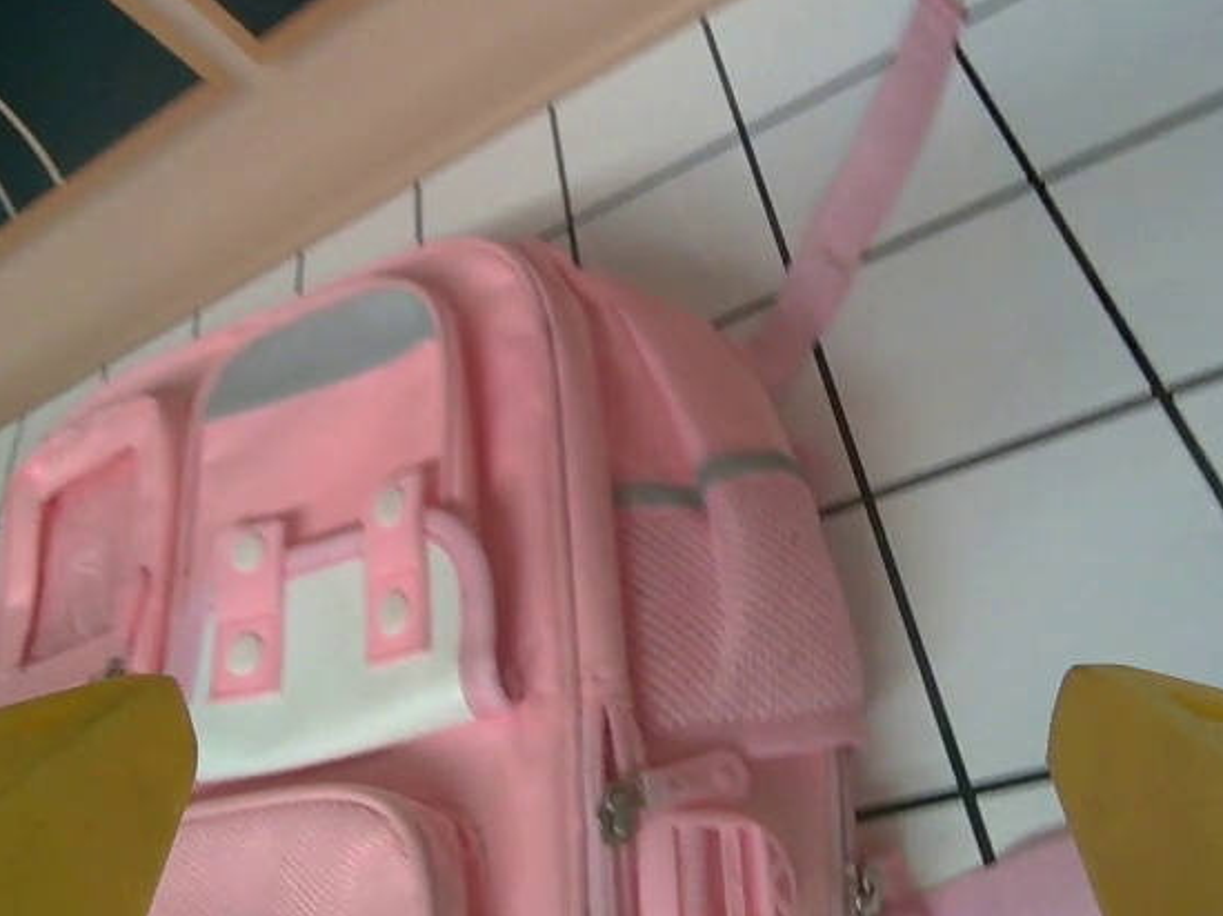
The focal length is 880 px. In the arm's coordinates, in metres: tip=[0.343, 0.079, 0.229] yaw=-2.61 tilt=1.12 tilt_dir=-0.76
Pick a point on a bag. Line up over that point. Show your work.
Bag: pixel (459, 539)
Going straight down, the gripper lands at: (995, 866)
Offset right in the image: about -0.109 m
Offset up in the image: about 0.084 m
Image right, in the arm's axes = (cos(yaw), sin(yaw)) = (cos(-2.61), sin(-2.61)) = (-0.862, -0.507)
Image up, in the arm's axes = (-sin(yaw), cos(yaw)) = (0.507, -0.862)
Move = offset right * image right + offset up * image up = -0.109 * (-0.862, -0.507) + 0.084 * (0.507, -0.862) = (0.137, -0.017) m
Target = tip + move = (0.343, 0.079) + (0.137, -0.017) = (0.480, 0.062) m
Distance to move = sqrt(0.137^2 + (-0.017)^2) = 0.138 m
Lined up already (within 0.02 m)? 0.138 >= 0.02, so no
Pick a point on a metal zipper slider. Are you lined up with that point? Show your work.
Metal zipper slider: pixel (717, 774)
Going straight down, the gripper lands at: (995, 866)
Offset right in the image: about -0.052 m
Offset up in the image: about 0.019 m
Image right, in the arm's axes = (cos(yaw), sin(yaw)) = (cos(-2.61), sin(-2.61)) = (-0.862, -0.507)
Image up, in the arm's axes = (-sin(yaw), cos(yaw)) = (0.507, -0.862)
Move = offset right * image right + offset up * image up = -0.052 * (-0.862, -0.507) + 0.019 * (0.507, -0.862) = (0.054, 0.010) m
Target = tip + move = (0.343, 0.079) + (0.054, 0.010) = (0.397, 0.089) m
Distance to move = sqrt(0.054^2 + 0.010^2) = 0.055 m
Lined up (within 0.02 m)? 0.055 >= 0.02, so no
